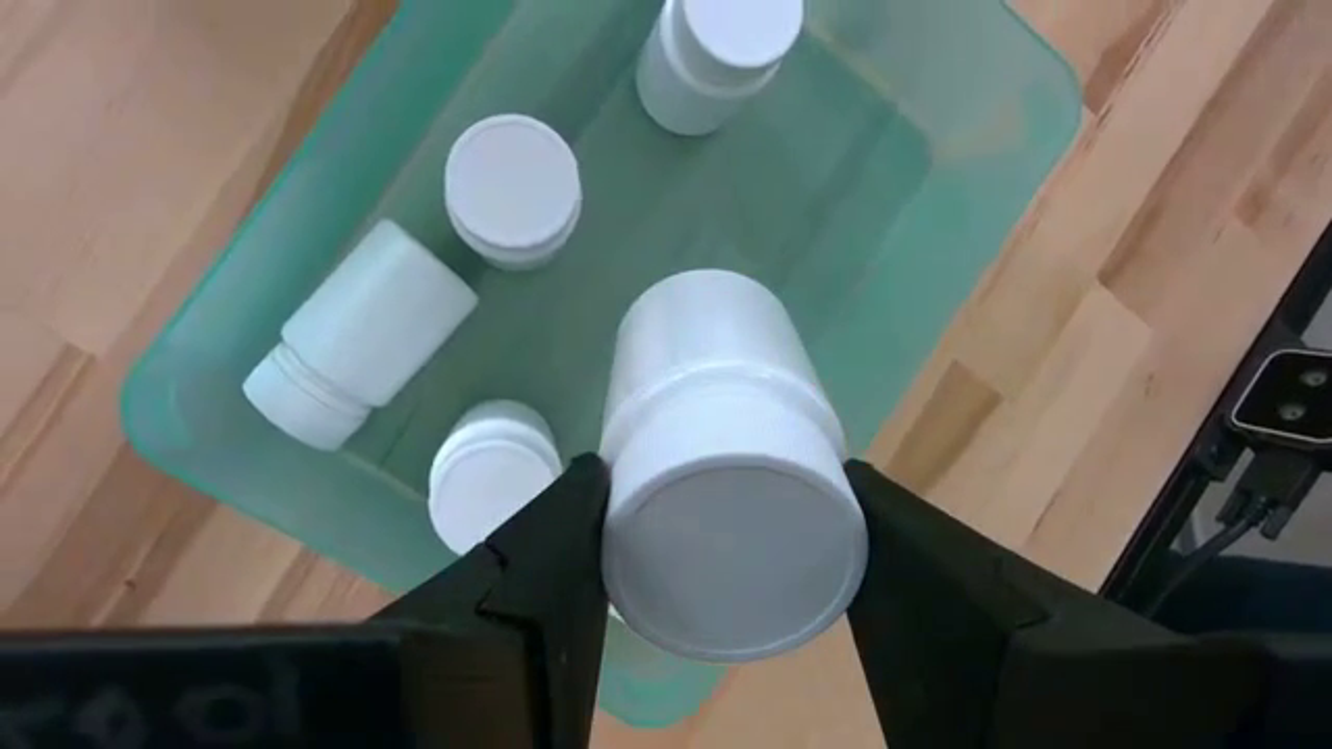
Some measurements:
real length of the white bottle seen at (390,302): 7.0 cm
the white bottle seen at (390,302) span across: 3.8 cm
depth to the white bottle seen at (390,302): 20.4 cm
